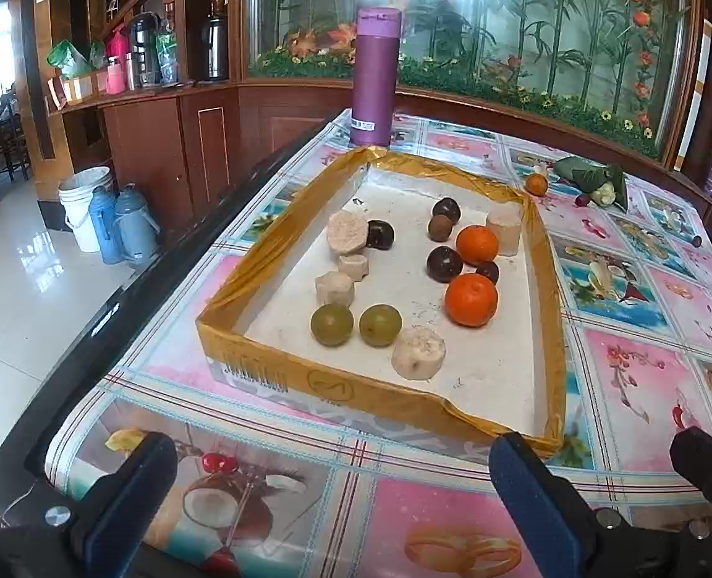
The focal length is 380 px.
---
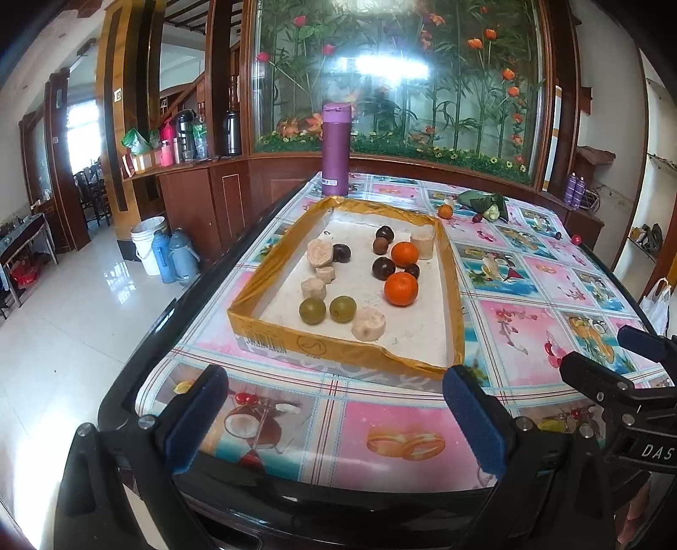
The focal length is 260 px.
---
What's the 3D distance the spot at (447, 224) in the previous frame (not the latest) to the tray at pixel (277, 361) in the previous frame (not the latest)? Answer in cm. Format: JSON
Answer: {"value_cm": 21.5}
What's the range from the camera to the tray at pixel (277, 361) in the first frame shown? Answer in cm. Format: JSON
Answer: {"value_cm": 16.1}
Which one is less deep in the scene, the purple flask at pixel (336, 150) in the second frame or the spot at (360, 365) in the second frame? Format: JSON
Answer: {"value": "spot at (360, 365) in the second frame"}
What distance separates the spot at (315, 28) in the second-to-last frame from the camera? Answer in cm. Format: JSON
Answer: {"value_cm": 118.5}
